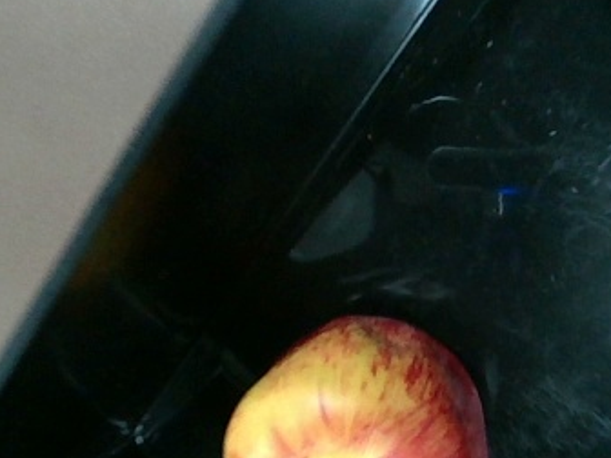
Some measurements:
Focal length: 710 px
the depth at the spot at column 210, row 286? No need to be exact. It's roughly 22 centimeters from the lens.
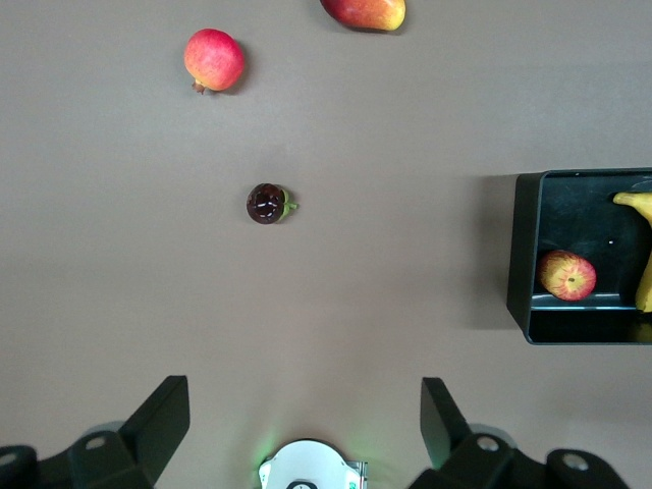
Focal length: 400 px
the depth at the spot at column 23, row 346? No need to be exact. It's roughly 73 centimeters from the lens.
